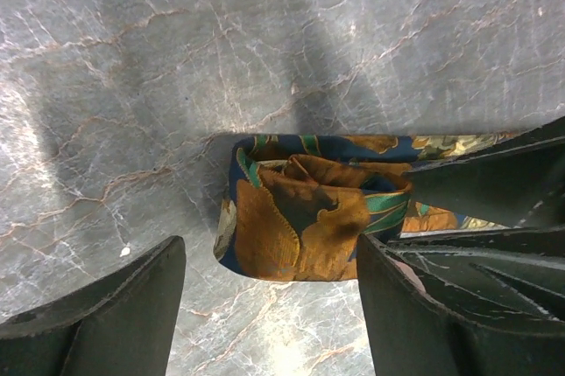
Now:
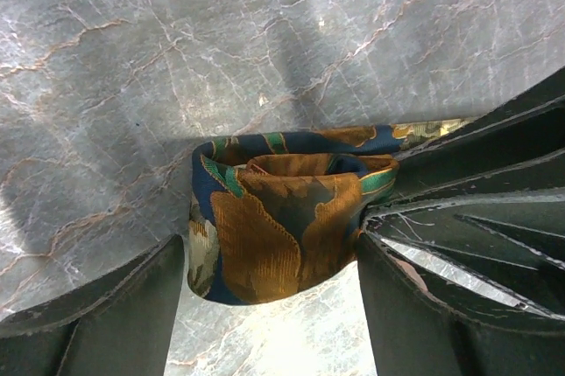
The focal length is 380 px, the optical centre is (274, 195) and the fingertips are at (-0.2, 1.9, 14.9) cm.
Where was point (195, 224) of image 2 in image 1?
[224, 201]
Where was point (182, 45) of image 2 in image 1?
[231, 35]
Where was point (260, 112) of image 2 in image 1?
[291, 99]
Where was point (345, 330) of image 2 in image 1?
[345, 307]
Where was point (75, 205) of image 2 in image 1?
[128, 161]
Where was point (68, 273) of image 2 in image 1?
[115, 218]
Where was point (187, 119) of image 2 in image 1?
[228, 98]
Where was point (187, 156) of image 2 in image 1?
[226, 136]
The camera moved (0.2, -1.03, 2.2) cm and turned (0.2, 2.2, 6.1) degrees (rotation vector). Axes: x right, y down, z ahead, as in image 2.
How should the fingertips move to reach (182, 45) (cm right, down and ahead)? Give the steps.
Match in image 1: (231, 35)
Lens distortion: small
Without the rotation = (231, 35) rotated by (-0.2, -2.2, -6.1) degrees = (199, 42)
Disparity in x = 199 - 182 = 17 px
Pixels from centre = 199 - 274 = -75 px
Depth = (focal length * move right - pixels from centre * move ahead) / disparity = (380 * 0.2 - (-75) * 2.2) / 17 = (76 - (-165)) / 17 = 241 / 17 = 14.2 cm
Right of the camera = (x - centre x) * depth / focal length = (182 - 274) * 14.2 / 380 = -3.4 cm
Down from the camera = (y - centre y) * depth / focal length = (45 - 195) * 14.2 / 380 = -5.6 cm
From the fingertips = (right, down, depth) - fingertips = (-3.4, -5.6, 14.2) - (-0.2, 1.9, 14.9) = (-3.2, -7.5, -0.7) cm
Between the fingers? no
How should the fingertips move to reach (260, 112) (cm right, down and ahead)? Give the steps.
Match in image 1: (291, 99)
Lens distortion: small
Without the rotation = (291, 99) rotated by (-0.2, -2.2, -6.1) degrees = (266, 100)
Disparity in y = 100 - 112 = -12 px
Pixels from centre = 100 - 195 = -95 px
Depth = (focal length * move down - pixels from centre * move ahead) / disparity = (380 * (-1.03) - (-95) * 2.2) / (-12) = (-391.4 - (-209)) / (-12) = -182.4 / (-12) = 15.2 cm
Right of the camera = (x - centre x) * depth / focal length = (260 - 274) * 15.2 / 380 = -0.6 cm
Down from the camera = (y - centre y) * depth / focal length = (112 - 195) * 15.2 / 380 = -3.3 cm
From the fingertips = (right, down, depth) - fingertips = (-0.6, -3.3, 15.2) - (-0.2, 1.9, 14.9) = (-0.4, -5.2, 0.3) cm
Between the fingers? no
